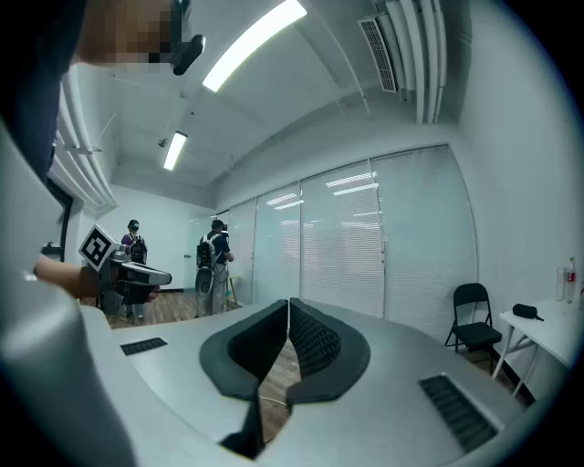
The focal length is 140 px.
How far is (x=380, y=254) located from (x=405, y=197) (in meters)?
0.732

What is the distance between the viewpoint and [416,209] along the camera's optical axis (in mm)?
1216

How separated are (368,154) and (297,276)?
6.775ft

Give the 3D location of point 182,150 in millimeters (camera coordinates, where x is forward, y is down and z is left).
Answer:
(2533, -1940, 2599)

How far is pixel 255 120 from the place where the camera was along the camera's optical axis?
2176mm

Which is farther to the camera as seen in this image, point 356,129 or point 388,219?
point 356,129

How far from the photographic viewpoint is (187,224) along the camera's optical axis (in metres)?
3.447

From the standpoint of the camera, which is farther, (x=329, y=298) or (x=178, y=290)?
(x=178, y=290)

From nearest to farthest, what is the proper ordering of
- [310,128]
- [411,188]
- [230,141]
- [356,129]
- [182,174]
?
[411,188] → [356,129] → [310,128] → [230,141] → [182,174]

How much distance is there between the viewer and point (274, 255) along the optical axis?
2384mm

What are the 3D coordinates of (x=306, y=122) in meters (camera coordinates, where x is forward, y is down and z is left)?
(2.411, -2.229, -0.320)

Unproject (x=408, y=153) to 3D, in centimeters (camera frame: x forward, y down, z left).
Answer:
(130.3, -98.2, -150.5)

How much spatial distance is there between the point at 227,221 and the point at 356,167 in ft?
11.069

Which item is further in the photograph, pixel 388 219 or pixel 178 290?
pixel 178 290

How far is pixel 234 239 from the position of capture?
10.819ft

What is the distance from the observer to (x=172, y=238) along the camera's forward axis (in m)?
3.057

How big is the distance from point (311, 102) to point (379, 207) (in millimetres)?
2058

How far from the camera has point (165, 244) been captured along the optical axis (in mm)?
2881

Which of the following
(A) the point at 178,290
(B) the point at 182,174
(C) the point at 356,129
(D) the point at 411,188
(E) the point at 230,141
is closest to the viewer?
(D) the point at 411,188

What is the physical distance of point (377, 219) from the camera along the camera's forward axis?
1485 mm

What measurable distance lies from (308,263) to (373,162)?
167.3 cm

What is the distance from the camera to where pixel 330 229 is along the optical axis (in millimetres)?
1833

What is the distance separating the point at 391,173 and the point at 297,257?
1.739 m
